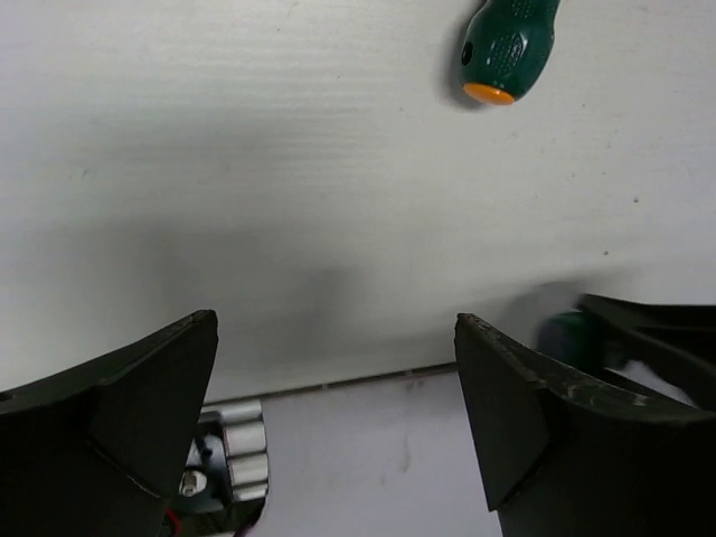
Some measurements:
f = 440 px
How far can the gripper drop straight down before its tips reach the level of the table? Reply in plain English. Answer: I'd estimate 0.075 m.
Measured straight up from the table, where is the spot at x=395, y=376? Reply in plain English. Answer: It's 0.000 m up.
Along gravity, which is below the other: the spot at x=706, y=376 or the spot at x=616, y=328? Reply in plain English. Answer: The spot at x=616, y=328 is lower.
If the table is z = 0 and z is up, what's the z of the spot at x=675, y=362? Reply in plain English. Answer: Its height is 0.096 m.
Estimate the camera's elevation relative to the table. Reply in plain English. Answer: It's 0.196 m up.
